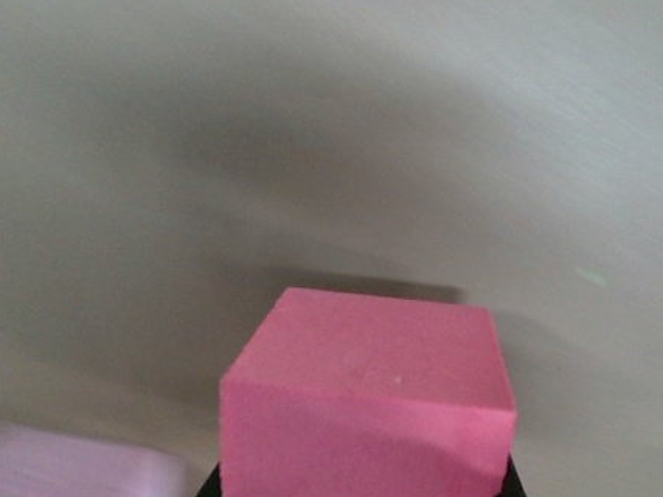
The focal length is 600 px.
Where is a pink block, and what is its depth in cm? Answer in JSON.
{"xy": [367, 406], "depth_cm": 12.0}
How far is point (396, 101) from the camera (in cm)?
18.0
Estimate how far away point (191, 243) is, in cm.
19.2
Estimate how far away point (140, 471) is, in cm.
19.9
